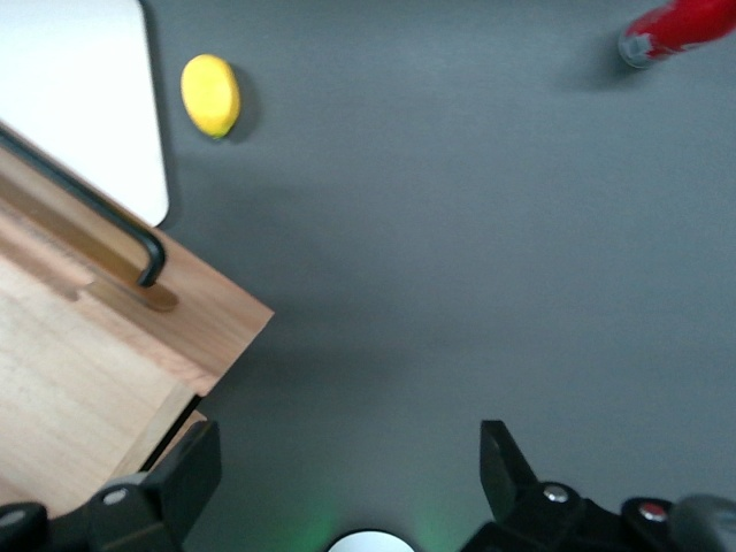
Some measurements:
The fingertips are 405 millimeters off the table.
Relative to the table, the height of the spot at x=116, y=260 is 263 millimeters.
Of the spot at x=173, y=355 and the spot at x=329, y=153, the spot at x=173, y=355 is higher.
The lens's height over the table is 542 millimeters.
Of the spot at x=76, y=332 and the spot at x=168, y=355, the spot at x=76, y=332 is lower.
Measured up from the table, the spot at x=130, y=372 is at 213 millimeters.
